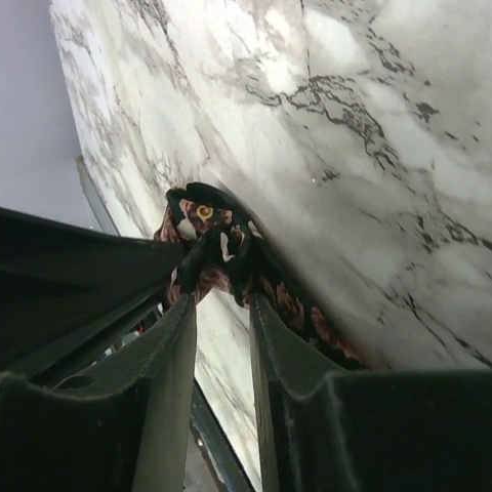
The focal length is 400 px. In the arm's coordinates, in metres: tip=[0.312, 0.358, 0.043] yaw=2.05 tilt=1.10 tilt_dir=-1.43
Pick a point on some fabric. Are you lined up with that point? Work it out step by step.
Fabric: at (230, 258)
Where the gripper would land if lowered vertically: (222, 301)
Offset right in the image ≈ -0.020 m
Offset up in the image ≈ 0.003 m
Image right, in the arm's axes = (cos(yaw), sin(yaw)) = (cos(2.05), sin(2.05)) = (-0.461, 0.887)
Image up, in the arm's axes = (-sin(yaw), cos(yaw)) = (-0.887, -0.461)
Move = offset right × image right + offset up × image up = -0.020 × (-0.461, 0.887) + 0.003 × (-0.887, -0.461) = (0.007, -0.019) m
Goal = tip + move = (0.312, 0.358) + (0.007, -0.019) = (0.319, 0.339) m
Distance to move = √(0.007² + (-0.019)²) = 0.02025 m
Lined up (within 0.02 m)? 0.02025 ≥ 0.02, so no
